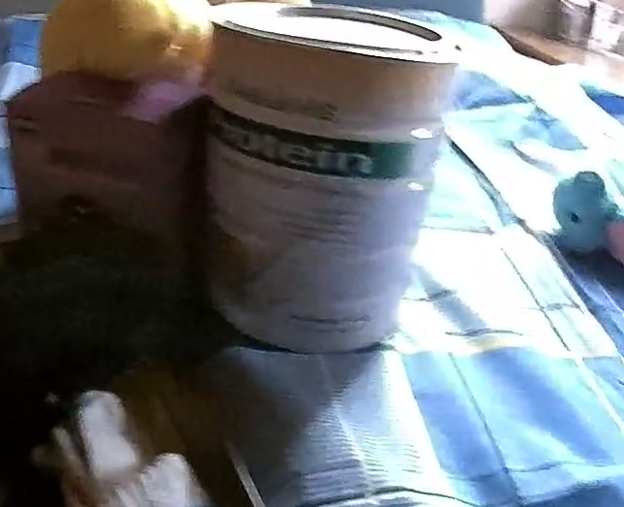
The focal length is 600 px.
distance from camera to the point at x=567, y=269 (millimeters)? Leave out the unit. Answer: 447
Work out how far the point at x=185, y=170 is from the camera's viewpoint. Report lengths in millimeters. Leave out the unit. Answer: 304
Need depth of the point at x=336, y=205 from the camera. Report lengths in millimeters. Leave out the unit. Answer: 276
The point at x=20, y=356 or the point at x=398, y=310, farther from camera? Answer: point at x=398, y=310
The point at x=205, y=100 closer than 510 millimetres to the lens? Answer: yes
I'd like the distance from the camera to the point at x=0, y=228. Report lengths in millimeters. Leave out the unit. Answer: 396
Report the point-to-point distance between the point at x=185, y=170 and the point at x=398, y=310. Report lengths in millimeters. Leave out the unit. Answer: 143
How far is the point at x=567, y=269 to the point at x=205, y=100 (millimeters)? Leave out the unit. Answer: 309
